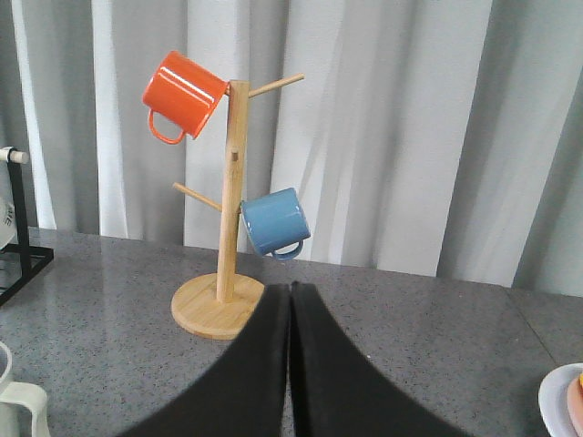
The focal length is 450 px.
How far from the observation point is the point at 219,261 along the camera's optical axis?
1.858 feet

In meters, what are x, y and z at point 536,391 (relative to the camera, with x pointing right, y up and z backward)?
(0.279, -0.207, -0.508)

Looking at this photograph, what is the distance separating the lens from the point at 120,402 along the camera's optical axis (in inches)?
17.12

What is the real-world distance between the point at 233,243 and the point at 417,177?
11.42 inches

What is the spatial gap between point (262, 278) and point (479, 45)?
1.411ft

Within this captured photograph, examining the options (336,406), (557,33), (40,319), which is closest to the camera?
(336,406)

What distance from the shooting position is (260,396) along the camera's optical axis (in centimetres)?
6.6

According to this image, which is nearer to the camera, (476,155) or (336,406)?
(336,406)

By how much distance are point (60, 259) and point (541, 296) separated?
2.377ft

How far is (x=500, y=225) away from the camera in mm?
675

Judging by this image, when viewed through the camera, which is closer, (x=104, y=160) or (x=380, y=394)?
(x=380, y=394)

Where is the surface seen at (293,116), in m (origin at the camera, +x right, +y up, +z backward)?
(0.007, 0.129, -0.631)

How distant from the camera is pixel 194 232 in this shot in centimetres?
73.6

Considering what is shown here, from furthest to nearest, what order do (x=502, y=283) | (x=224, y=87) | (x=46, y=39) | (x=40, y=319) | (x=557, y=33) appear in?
(x=502, y=283) > (x=46, y=39) > (x=557, y=33) > (x=40, y=319) > (x=224, y=87)

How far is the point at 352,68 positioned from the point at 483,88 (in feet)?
0.622

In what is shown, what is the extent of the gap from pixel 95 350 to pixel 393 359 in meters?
0.339

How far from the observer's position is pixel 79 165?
0.720 meters

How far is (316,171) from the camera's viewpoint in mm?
657

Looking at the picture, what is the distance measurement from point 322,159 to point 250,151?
4.59 inches

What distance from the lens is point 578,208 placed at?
682mm

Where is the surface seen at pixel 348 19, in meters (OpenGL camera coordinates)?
(0.076, 0.238, -0.570)

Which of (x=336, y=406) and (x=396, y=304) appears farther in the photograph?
(x=396, y=304)

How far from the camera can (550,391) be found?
462 millimetres
